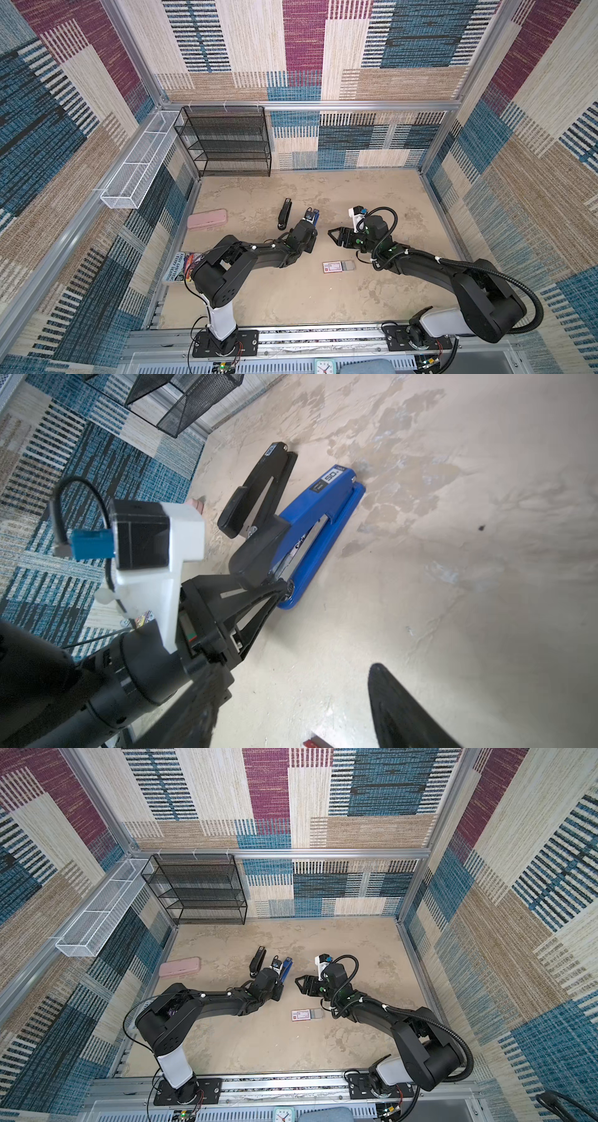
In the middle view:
- Need to align with the black stapler seen at column 259, row 487: what's my horizontal and vertical correction?
- 0.047 meters left, 0.039 meters up
- whats the distance to the blue stapler seen at column 323, row 516 from the gripper fingers
- 0.151 meters
- Measured only along the gripper's pointing direction, how far away from the fingertips is the black stapler seen at column 259, row 487?
- 0.242 meters
